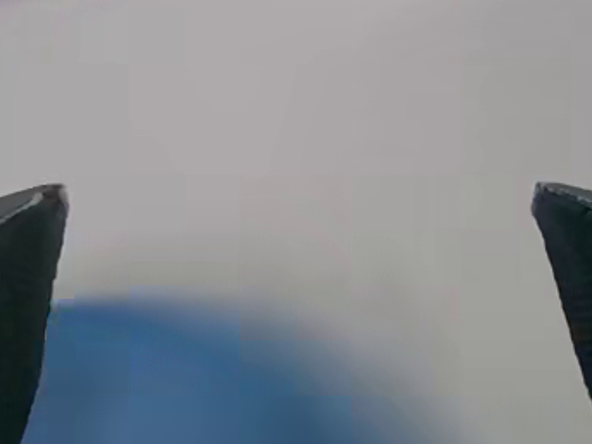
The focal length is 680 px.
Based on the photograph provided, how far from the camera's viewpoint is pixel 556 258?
0.10m

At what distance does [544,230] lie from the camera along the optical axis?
0.10m

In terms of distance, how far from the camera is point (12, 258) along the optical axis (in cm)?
8.1

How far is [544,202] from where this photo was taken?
10.3cm
